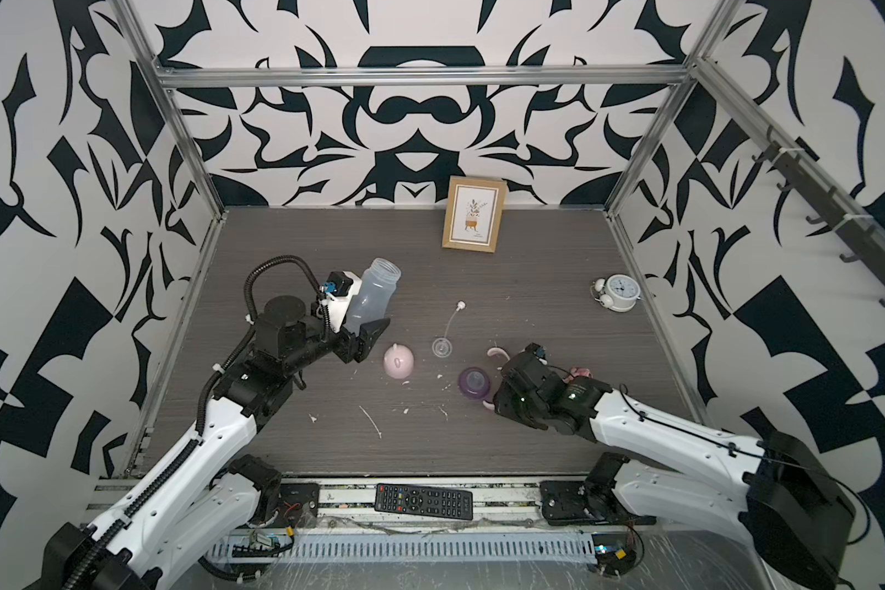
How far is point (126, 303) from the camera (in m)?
0.872
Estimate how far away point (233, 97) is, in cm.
99.9
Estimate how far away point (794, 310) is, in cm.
69.7
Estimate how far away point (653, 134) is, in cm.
105.3
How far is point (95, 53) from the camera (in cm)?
77.6
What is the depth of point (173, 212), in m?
1.053
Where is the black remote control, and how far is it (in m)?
(437, 502), 0.745 m
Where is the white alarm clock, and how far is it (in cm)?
(620, 292), 99.9 cm
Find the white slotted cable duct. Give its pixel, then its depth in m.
(562, 546), 0.718 m
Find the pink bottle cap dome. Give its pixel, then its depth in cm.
(398, 361), 88.2 cm
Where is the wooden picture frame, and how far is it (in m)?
(475, 206), 1.091 m
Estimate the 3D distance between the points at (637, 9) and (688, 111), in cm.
28.5
